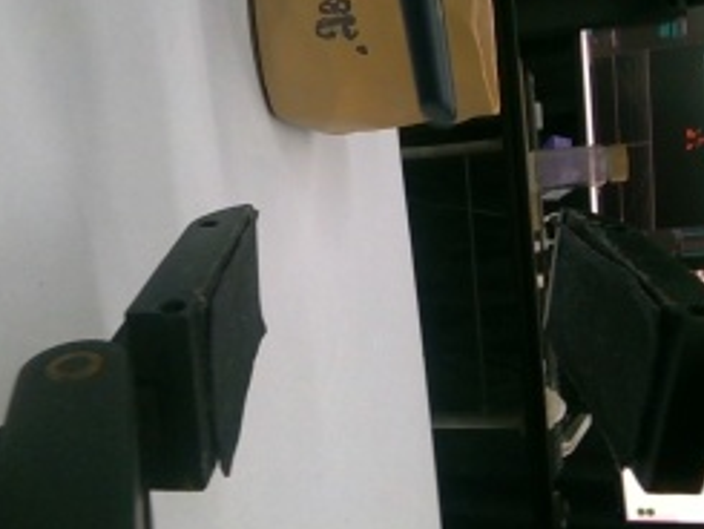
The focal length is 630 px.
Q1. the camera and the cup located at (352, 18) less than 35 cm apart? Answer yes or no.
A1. yes

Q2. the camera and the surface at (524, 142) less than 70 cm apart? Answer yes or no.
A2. no

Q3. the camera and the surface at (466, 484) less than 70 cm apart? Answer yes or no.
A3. no

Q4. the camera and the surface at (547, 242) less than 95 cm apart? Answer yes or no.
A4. no

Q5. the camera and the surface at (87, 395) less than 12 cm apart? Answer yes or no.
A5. yes

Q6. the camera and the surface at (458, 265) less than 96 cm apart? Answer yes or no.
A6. no

